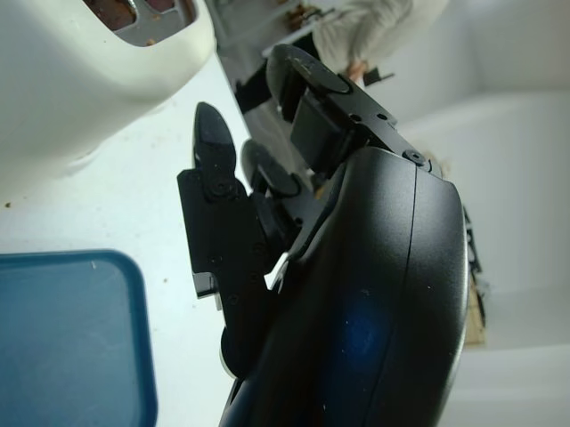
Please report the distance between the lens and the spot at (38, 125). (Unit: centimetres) 9.9 cm
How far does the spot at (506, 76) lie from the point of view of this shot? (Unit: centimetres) 307.3 cm
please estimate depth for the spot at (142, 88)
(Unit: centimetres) 9.8 cm
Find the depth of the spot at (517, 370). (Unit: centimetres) 299.4 cm
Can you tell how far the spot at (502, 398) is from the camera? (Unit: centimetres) 289.8 cm
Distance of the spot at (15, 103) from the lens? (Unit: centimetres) 9.0 cm
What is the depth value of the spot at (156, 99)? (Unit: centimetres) 10.8 cm
